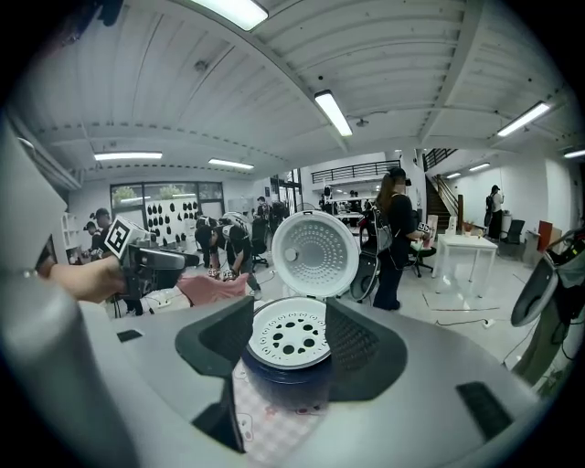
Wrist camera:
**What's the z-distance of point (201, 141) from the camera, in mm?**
2152

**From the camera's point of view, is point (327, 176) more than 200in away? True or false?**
false

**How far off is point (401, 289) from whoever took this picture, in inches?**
64.9

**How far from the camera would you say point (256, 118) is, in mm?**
1906

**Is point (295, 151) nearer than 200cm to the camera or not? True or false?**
false

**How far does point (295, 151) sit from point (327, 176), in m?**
1.366

